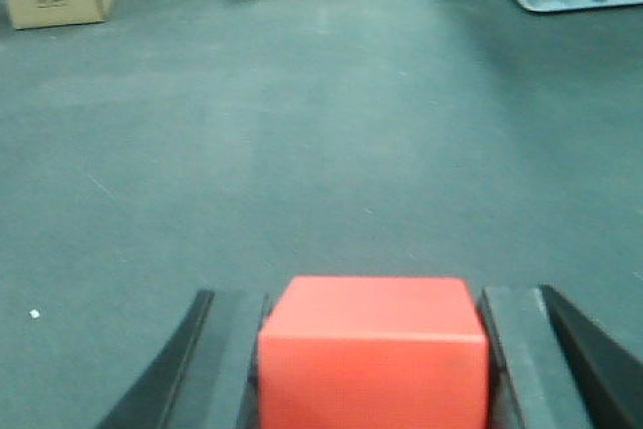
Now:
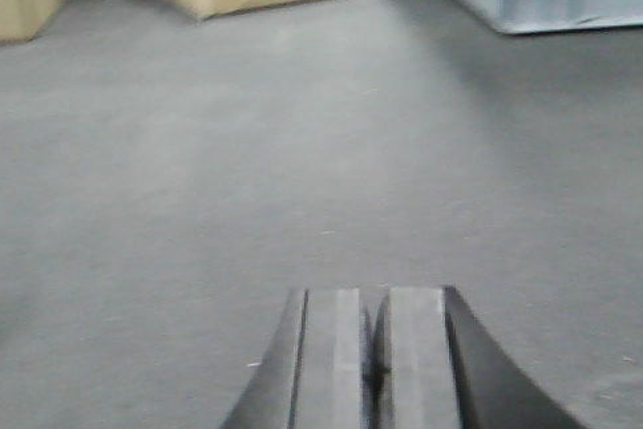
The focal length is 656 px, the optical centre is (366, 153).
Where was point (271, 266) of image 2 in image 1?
[324, 238]
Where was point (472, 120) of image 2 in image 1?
[493, 103]
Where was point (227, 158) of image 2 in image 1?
[283, 141]
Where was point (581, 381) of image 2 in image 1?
hidden
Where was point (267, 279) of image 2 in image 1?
[322, 249]
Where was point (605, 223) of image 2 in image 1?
[599, 202]
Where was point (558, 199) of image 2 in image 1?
[562, 180]
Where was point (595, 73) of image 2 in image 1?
[608, 54]
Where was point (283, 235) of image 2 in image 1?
[333, 211]
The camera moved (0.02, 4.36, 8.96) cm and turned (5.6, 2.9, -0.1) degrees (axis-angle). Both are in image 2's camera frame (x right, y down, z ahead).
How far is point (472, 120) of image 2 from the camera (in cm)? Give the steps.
In image 1: (493, 103)
Lens distortion: small
Corrected for the turn = (493, 103) rotated by (-5.6, -2.9, 0.1) degrees = (459, 168)
Parallax in y = 168 - 120 = 48 px
Pixels from centre = 168 - 153 = 15 px
Depth = (focal length · move down - pixels from centre · move ahead) / parallax = (656 · 4.36 - 15 · 8.96) / 48 = (2860.16 - 134.4) / 48 = 2725.76 / 48 = 56.8 cm
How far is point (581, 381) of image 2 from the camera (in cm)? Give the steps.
In image 1: hidden, so can't triangulate
Depth ≈ 31.3 cm
